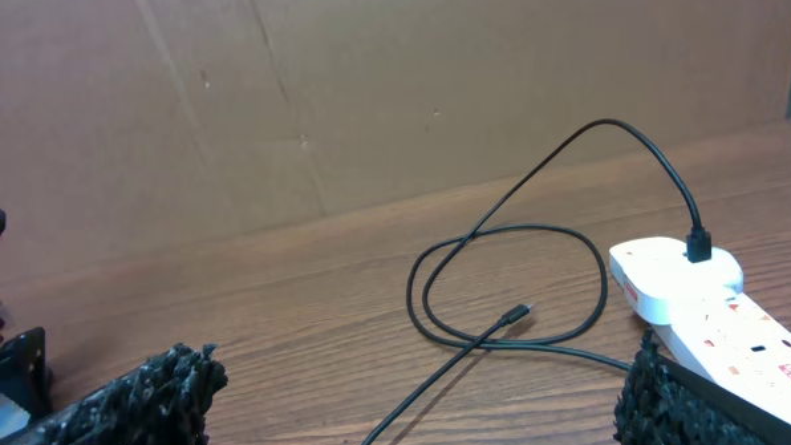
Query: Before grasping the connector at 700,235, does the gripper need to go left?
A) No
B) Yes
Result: A) No
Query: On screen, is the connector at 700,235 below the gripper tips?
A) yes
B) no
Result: B) no
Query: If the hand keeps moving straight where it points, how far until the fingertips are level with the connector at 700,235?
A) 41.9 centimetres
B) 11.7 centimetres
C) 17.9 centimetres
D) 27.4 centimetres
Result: C) 17.9 centimetres
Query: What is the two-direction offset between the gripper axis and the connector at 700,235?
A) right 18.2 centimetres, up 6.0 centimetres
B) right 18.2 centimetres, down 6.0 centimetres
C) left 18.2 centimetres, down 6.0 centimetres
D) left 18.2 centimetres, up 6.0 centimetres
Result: B) right 18.2 centimetres, down 6.0 centimetres
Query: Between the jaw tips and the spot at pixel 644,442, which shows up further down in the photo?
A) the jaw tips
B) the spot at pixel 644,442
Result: B) the spot at pixel 644,442
